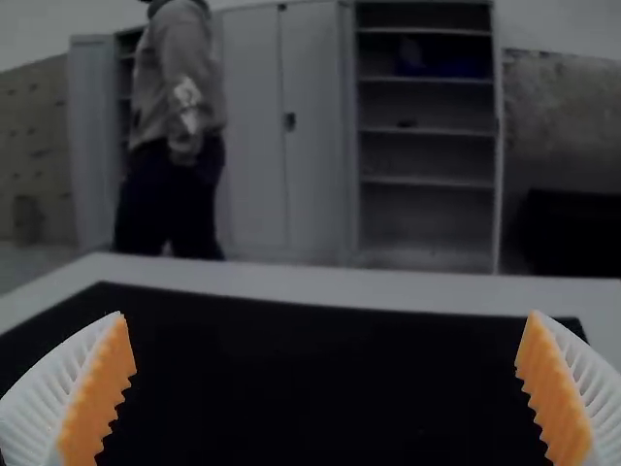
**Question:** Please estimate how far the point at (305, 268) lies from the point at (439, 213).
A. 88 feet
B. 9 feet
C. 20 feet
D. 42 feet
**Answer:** B

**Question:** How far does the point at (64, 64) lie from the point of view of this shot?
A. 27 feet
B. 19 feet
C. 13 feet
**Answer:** C

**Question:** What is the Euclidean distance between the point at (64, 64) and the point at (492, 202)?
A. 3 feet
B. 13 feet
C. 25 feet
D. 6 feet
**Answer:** B

